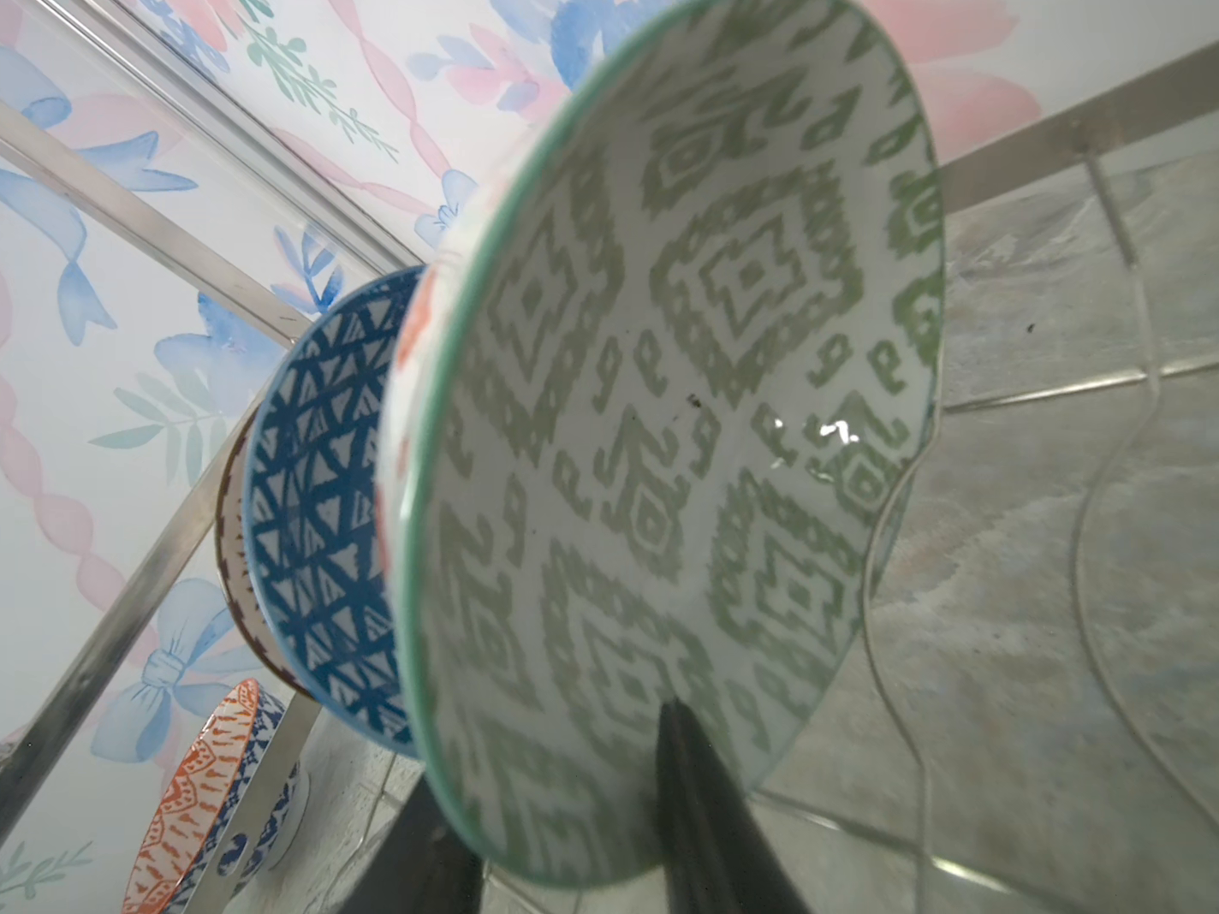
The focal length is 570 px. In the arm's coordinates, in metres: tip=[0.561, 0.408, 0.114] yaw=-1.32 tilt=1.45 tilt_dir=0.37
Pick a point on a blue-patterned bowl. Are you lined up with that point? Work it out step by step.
Blue-patterned bowl: pixel (312, 460)
Going straight down, the gripper lands at: (841, 884)
Error right in the picture ≈ -0.029 m
Error up in the picture ≈ 0.048 m
Picture right, in the arm's axes = (cos(yaw), sin(yaw)) = (cos(-1.32), sin(-1.32)) = (0.248, -0.969)
Picture up, in the arm's axes = (-sin(yaw), cos(yaw)) = (0.969, 0.248)
Move = error right * picture right + error up * picture up = -0.029 * (0.248, -0.969) + 0.048 * (0.969, 0.248) = (0.039, 0.040) m
Goal = tip + move = (0.561, 0.408) + (0.039, 0.040) = (0.600, 0.448) m
Distance to move = sqrt(0.039^2 + 0.040^2) = 0.056 m
Lined up (within 0.02 m)? 0.056 >= 0.02, so no
